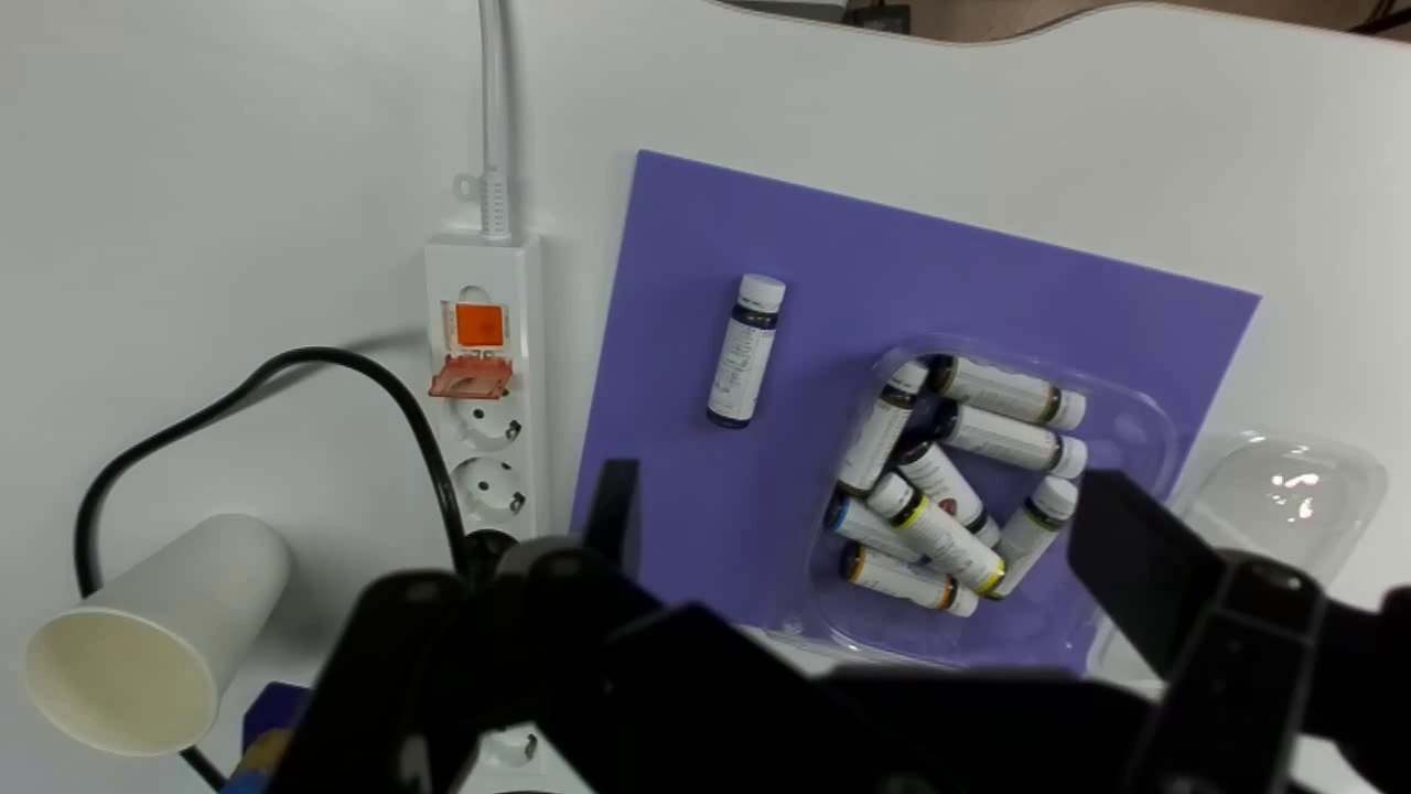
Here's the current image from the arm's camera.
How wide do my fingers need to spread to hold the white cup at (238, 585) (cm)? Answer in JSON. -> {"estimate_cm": 8.4}
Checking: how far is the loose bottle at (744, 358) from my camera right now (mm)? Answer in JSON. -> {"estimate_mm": 406}
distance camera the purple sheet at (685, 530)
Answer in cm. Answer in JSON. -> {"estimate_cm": 47.4}
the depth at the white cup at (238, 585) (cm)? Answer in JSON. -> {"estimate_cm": 42.8}
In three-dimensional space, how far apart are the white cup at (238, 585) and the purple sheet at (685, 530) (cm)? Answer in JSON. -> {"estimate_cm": 24.0}
